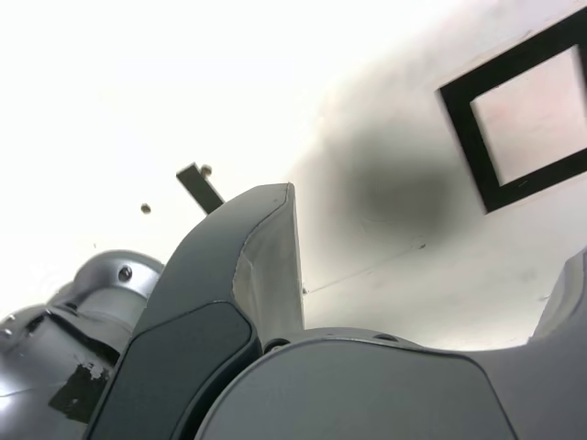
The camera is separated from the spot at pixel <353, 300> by 12.7 in.
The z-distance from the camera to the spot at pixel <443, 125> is 9.6 in.
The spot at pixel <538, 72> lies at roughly 8.8 in from the camera.
